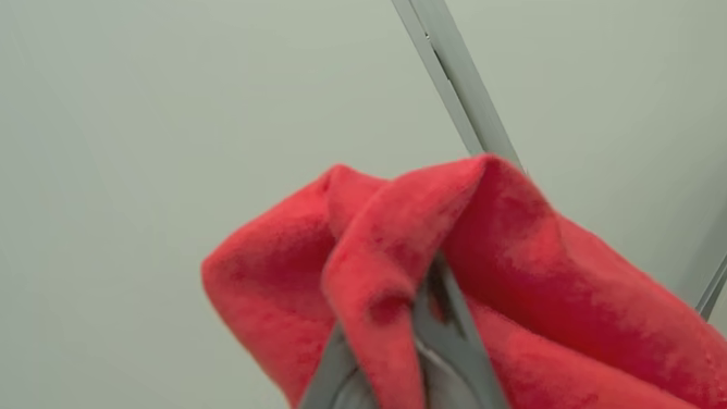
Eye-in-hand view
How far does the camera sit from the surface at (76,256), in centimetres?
43.0 cm.

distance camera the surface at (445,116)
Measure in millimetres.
692 mm.

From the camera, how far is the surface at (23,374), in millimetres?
399 mm.

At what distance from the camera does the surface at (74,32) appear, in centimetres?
44.7 cm.

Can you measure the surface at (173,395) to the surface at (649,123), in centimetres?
93.3 cm.

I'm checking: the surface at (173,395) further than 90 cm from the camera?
No.

